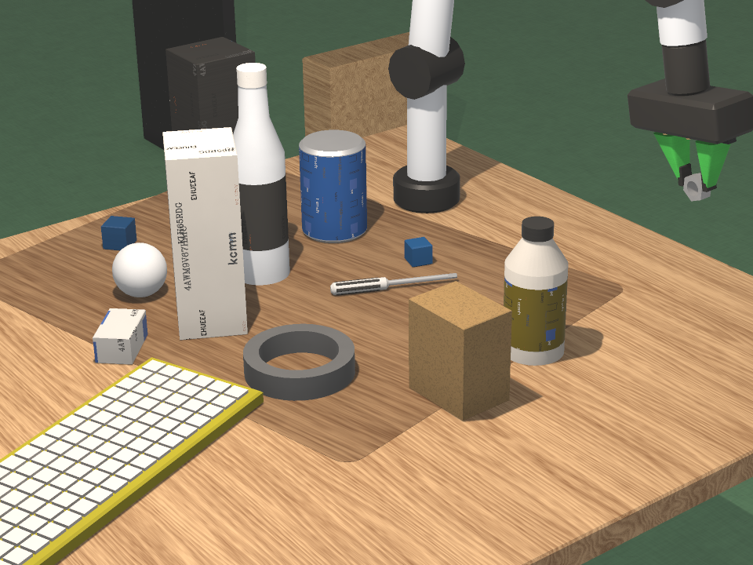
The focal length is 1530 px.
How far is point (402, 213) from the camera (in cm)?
178.7
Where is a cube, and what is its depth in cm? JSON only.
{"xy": [118, 232], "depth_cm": 169.6}
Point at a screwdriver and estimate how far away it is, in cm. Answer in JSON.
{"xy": [380, 283], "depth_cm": 160.3}
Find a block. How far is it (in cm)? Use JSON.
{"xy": [418, 252], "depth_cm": 165.2}
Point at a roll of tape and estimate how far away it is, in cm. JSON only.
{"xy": [302, 379], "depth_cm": 140.2}
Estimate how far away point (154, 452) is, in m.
1.31
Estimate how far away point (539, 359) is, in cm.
146.2
